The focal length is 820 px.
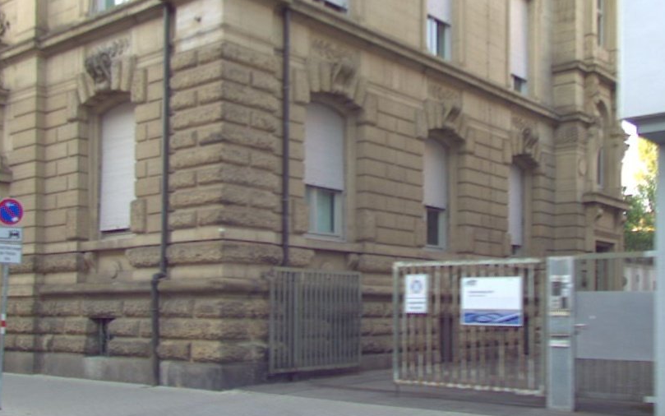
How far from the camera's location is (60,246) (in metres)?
18.1

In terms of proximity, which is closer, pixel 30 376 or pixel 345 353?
pixel 345 353

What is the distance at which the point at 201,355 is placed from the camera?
567 inches

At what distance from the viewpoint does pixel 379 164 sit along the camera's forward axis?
1881 cm

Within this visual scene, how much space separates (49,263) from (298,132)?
21.2 ft

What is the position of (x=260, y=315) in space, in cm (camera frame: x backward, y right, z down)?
(-1500, -132, 192)

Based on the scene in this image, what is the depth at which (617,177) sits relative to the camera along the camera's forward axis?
90.9ft

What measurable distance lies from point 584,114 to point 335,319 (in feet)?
42.2

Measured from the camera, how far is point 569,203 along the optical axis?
25.7 meters

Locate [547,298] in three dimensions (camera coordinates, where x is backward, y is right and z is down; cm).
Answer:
(-1162, 303, 125)

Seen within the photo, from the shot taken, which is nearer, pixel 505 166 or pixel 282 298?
pixel 282 298

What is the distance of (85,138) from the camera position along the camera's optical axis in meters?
18.1

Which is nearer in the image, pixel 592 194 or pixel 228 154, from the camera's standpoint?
pixel 228 154

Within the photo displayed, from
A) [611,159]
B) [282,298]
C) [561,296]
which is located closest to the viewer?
[561,296]

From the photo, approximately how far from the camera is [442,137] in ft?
70.9

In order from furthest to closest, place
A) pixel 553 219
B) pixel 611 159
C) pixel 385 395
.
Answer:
1. pixel 611 159
2. pixel 553 219
3. pixel 385 395

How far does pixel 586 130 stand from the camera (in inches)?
1033

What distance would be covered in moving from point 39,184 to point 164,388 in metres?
6.39

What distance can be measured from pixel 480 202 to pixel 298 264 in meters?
7.60

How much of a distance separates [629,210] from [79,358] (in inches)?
745

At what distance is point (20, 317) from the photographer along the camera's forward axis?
18440 mm

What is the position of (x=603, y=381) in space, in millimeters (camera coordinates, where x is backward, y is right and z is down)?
(-10893, 3622, 2245)

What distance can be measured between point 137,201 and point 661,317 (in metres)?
10.6
